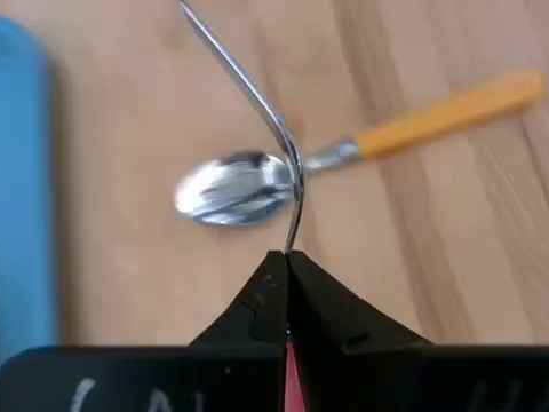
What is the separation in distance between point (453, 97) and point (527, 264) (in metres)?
0.09

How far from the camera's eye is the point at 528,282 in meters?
0.18

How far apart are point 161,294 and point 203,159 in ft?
0.28

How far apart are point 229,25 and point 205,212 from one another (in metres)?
0.13

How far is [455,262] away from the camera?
7.50 inches

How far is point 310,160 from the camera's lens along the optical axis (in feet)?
0.70

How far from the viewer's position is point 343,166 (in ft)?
0.69

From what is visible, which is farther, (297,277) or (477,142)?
(477,142)

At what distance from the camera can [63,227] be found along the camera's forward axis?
0.765 feet

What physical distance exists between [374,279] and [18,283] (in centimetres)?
22.3

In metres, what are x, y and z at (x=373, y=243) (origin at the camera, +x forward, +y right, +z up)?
(0.199, 0.052, -0.020)

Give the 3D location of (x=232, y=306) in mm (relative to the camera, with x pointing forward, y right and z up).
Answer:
(72, -8, -20)

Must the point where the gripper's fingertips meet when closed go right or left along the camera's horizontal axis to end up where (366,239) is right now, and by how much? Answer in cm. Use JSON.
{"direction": "right", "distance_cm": 4.5}

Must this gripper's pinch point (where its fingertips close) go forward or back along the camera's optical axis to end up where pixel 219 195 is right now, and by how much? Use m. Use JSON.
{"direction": "forward", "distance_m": 0.091}

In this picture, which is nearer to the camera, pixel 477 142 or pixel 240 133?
pixel 477 142

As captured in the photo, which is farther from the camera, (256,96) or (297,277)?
(256,96)

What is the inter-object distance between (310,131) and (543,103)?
4.68 inches

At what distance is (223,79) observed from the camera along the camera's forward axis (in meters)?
0.23

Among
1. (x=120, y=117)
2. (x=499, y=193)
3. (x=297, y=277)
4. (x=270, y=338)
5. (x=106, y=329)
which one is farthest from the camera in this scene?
(x=120, y=117)

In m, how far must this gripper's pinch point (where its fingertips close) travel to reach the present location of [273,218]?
0.10

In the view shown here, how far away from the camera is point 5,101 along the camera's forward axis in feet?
0.85

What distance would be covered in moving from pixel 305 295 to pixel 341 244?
12.8 centimetres

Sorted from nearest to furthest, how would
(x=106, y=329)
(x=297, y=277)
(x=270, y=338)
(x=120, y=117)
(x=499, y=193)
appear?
(x=270, y=338) → (x=297, y=277) → (x=499, y=193) → (x=106, y=329) → (x=120, y=117)

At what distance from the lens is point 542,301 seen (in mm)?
181

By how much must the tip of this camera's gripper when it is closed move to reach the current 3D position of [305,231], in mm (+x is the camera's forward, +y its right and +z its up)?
(97, 14, 6)

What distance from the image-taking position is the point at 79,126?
24.6cm

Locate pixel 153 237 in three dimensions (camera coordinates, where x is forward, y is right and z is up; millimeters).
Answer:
(222, -74, -19)
